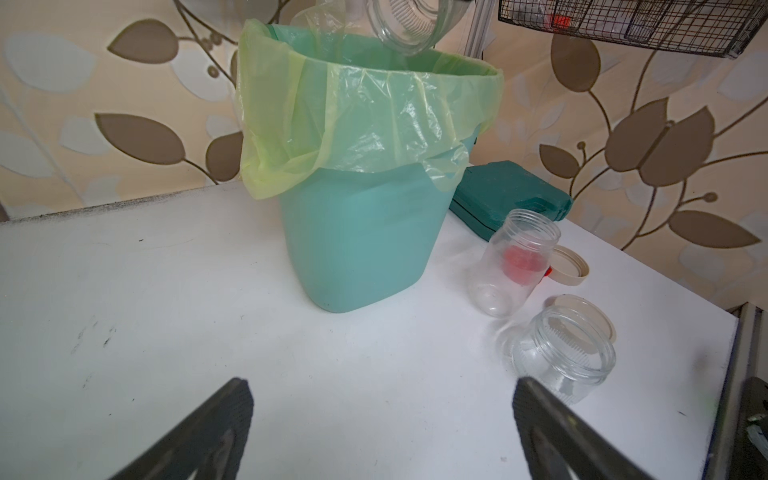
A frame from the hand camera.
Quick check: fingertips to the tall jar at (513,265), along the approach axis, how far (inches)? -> Approximately 8.4 in.
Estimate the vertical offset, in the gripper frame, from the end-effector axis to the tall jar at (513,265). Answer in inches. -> Down 3.3 in.
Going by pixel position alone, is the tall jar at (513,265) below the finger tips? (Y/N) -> N.
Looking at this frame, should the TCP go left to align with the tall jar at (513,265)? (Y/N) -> N.
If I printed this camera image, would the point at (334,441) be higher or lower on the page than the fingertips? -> Lower.
